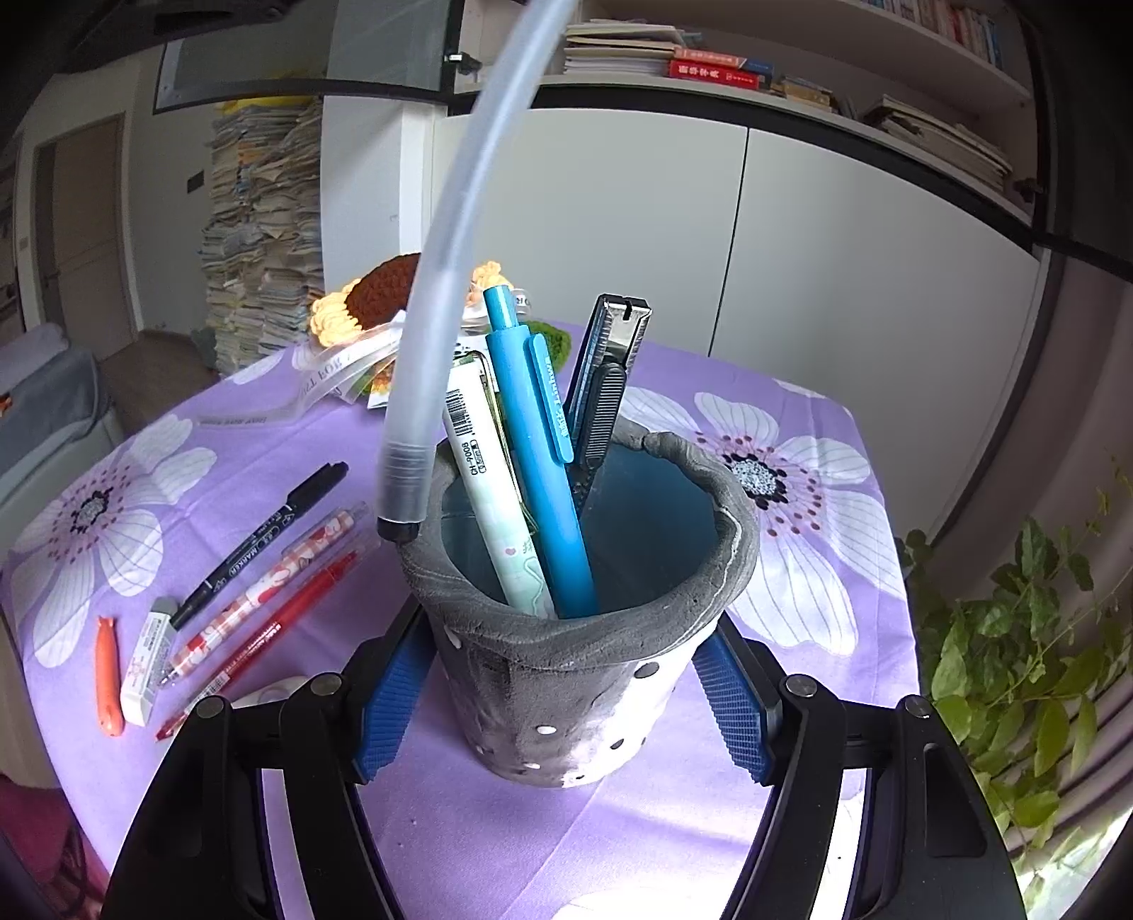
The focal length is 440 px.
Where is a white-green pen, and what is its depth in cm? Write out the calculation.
Position in the image: (489, 487)
Edge pixels: (468, 496), (517, 483)
Size in the image = √((517 − 468)² + (496 − 483)²) = 51 px
True size ≈ 1.1 cm
Distance = focal length × true size / size in the image = 440 × 1.1 / 51 = 9.5 cm
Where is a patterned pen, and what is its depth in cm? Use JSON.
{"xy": [269, 587], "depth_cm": 15.9}
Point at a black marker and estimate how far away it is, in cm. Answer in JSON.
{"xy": [261, 537], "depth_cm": 18.2}
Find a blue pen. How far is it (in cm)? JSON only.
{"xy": [537, 453], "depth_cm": 9.4}
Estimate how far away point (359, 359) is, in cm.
26.4
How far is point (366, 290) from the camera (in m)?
0.35
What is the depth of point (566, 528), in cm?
9.9
